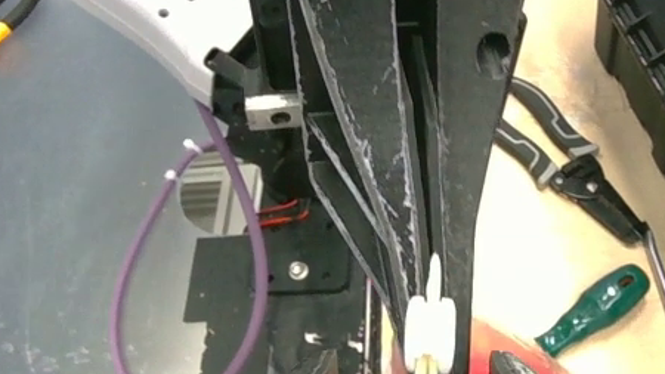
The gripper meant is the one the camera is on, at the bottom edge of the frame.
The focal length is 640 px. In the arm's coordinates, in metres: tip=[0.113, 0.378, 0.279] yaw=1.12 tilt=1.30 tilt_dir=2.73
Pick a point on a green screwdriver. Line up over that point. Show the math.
Green screwdriver: pixel (606, 300)
Going straight down, the gripper lands at: (410, 362)
Error right in the image ≈ 0.095 m
Error up in the image ≈ 0.117 m
Image right, in the arm's axes = (cos(yaw), sin(yaw)) = (cos(1.12), sin(1.12)) = (0.436, 0.900)
Image up, in the arm's axes = (-sin(yaw), cos(yaw)) = (-0.900, 0.436)
Move = error right × image right + error up × image up = 0.095 × (0.436, 0.900) + 0.117 × (-0.900, 0.436) = (-0.064, 0.137) m
Goal = tip + move = (0.113, 0.378) + (-0.064, 0.137) = (0.049, 0.515) m
Length of the move = √((-0.064)² + 0.137²) = 0.151 m
Already lined up (within 0.02 m)? 0.151 ≥ 0.02, so no
